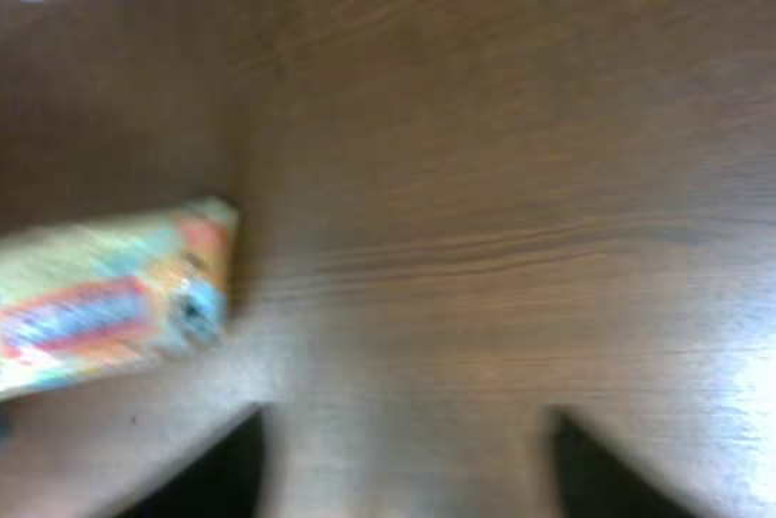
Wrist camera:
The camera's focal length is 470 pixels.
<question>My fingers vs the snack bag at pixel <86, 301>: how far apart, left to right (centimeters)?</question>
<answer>25.9 left</answer>
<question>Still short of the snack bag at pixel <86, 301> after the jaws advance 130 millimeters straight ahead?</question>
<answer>yep</answer>
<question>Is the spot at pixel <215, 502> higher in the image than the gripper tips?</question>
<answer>nope</answer>
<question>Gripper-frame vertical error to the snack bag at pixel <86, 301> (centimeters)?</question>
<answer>11.5 down</answer>
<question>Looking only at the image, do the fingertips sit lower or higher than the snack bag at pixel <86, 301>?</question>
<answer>lower</answer>
